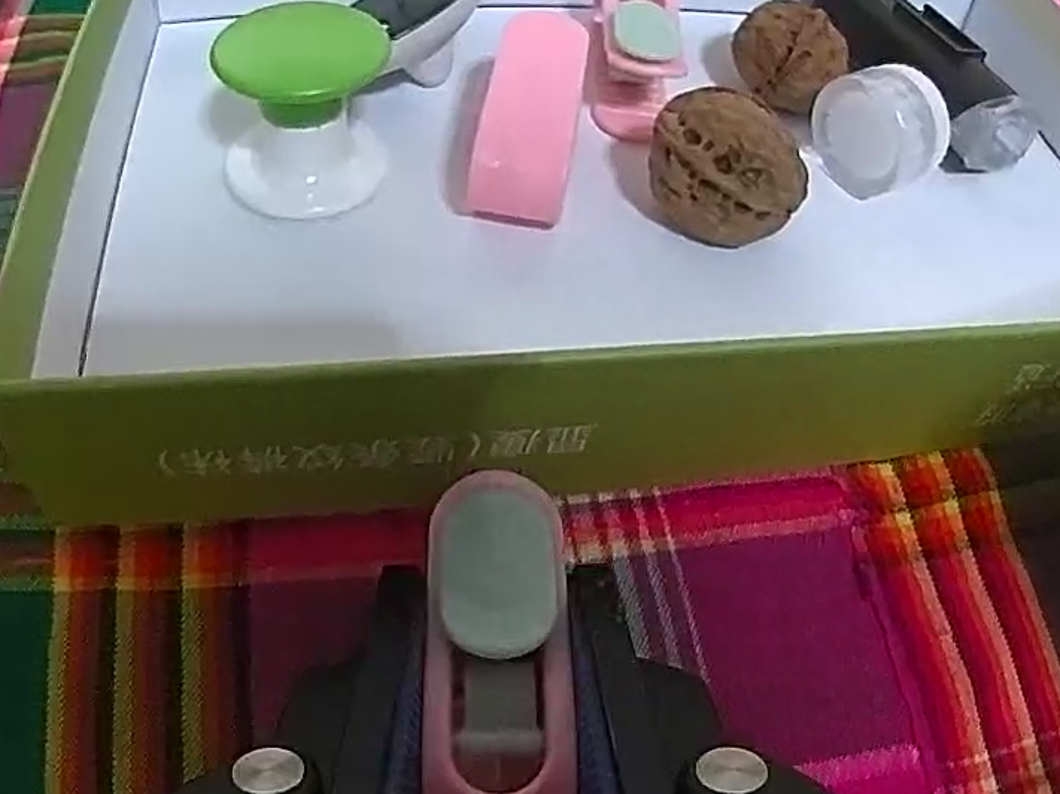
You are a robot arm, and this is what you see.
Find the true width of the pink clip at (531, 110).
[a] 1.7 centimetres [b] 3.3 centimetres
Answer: [a] 1.7 centimetres
